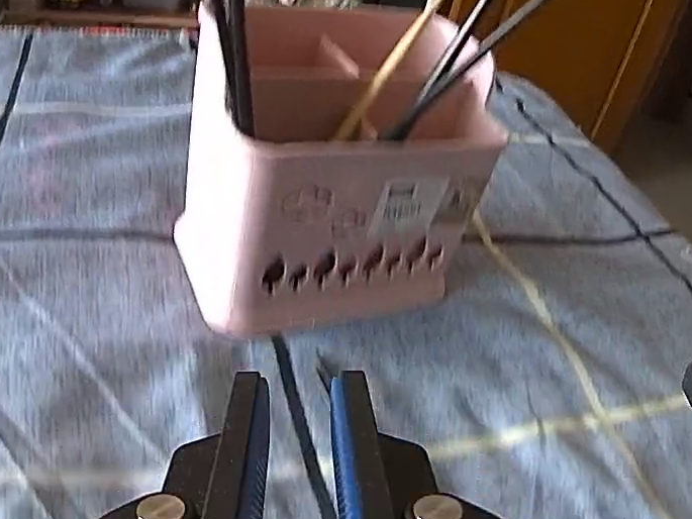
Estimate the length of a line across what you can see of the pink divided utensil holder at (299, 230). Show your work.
Actual size ≈ 17.1 cm
Edge pixels: (340, 10), (340, 321)
Size in pixels = 321 - 10 = 311 px
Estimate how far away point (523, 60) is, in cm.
162.7
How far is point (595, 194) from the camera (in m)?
0.510
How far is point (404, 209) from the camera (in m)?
0.306
